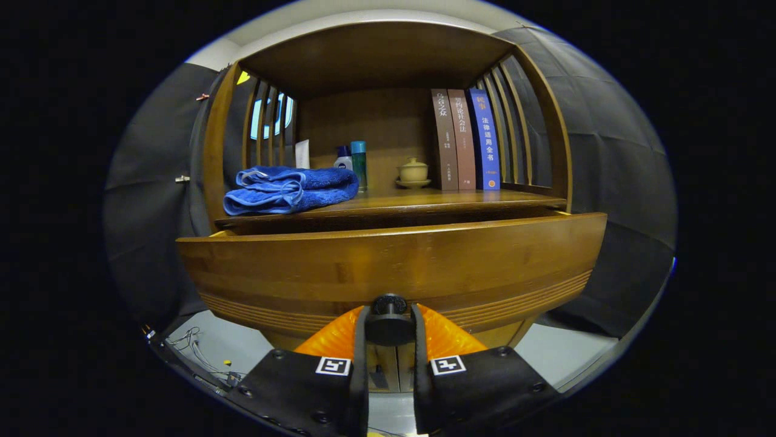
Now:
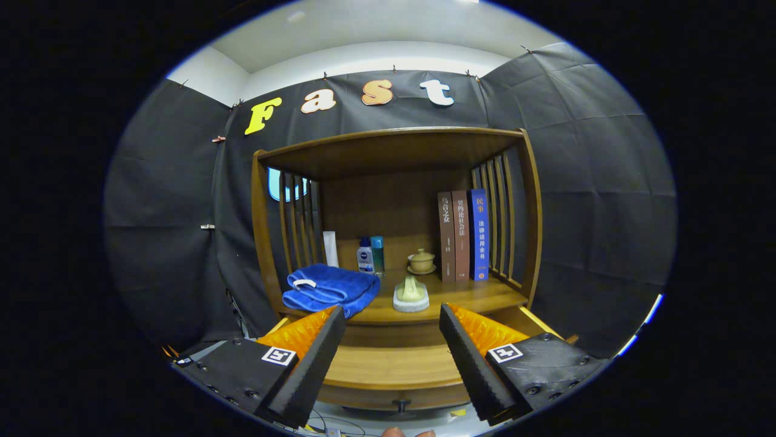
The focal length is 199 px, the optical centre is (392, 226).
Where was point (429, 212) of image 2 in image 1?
[423, 123]
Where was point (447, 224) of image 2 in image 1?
[445, 118]
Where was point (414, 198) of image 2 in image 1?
[403, 110]
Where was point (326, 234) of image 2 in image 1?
[298, 145]
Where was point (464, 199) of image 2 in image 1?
[463, 97]
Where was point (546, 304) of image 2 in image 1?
hidden
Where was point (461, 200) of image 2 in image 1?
[459, 97]
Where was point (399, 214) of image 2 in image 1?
[385, 127]
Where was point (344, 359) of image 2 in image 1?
hidden
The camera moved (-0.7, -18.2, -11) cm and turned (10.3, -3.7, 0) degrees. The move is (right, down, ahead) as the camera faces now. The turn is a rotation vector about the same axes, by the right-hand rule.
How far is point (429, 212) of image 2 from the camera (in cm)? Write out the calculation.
Match in image 1: (423, 123)
Lens distortion: too large to triangulate
Depth by eye ~ 64.8 cm
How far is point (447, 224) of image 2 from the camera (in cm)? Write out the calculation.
Match in image 1: (445, 118)
Lens distortion: too large to triangulate
Depth by eye ~ 48.7 cm
